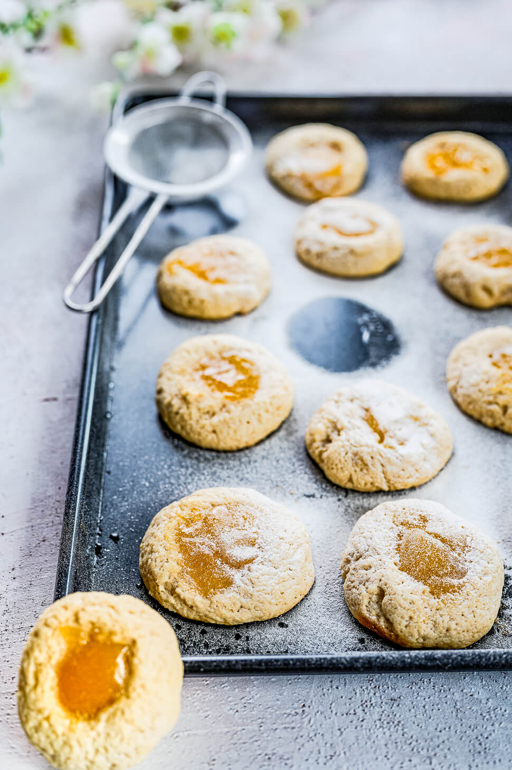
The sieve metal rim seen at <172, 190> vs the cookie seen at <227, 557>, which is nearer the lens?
The cookie, I think.

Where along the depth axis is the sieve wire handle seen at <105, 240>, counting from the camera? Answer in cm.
Close to 49.0 centimeters.

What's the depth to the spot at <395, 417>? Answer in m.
It's 0.449 meters away.

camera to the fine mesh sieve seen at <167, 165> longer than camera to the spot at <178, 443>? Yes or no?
Yes.

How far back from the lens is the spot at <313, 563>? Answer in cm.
About 41.8 centimeters.

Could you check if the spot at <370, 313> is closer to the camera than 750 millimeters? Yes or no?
Yes.

